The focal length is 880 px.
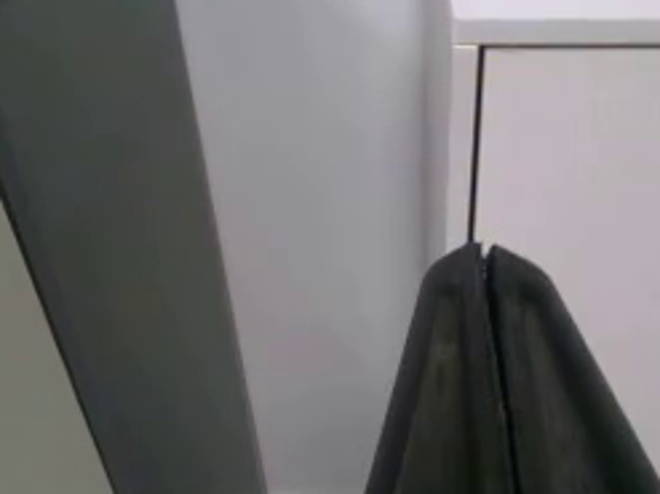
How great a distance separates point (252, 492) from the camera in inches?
37.82

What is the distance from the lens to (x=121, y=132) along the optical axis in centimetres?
56.8

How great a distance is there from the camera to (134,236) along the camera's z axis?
0.588 metres

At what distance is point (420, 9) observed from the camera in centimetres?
66.2

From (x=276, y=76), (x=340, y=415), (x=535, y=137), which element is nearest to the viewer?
(x=535, y=137)

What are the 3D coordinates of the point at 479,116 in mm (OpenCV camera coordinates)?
(67, -58, 387)

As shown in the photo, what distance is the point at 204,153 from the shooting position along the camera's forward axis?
2.498 ft

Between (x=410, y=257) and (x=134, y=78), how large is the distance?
0.311m

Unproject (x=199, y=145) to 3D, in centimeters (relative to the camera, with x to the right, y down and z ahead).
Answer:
(-10.7, -8.4, 75.1)

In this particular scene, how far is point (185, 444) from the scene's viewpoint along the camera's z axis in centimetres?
70.8

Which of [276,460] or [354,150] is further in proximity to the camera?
[276,460]

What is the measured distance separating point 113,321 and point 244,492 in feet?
1.444

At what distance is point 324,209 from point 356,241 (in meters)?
0.045

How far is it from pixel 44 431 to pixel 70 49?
0.734 ft

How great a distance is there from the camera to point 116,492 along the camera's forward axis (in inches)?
22.55

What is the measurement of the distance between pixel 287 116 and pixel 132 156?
181mm

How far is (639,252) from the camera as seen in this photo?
0.425 meters

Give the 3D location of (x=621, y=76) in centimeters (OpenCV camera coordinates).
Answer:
(12.6, -7.3, 37.1)

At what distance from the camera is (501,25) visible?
36.4cm

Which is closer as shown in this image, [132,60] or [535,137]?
[535,137]

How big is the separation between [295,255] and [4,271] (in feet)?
1.246

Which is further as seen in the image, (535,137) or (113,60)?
(113,60)

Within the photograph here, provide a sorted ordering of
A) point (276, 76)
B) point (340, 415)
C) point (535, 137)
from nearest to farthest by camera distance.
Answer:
point (535, 137) < point (276, 76) < point (340, 415)
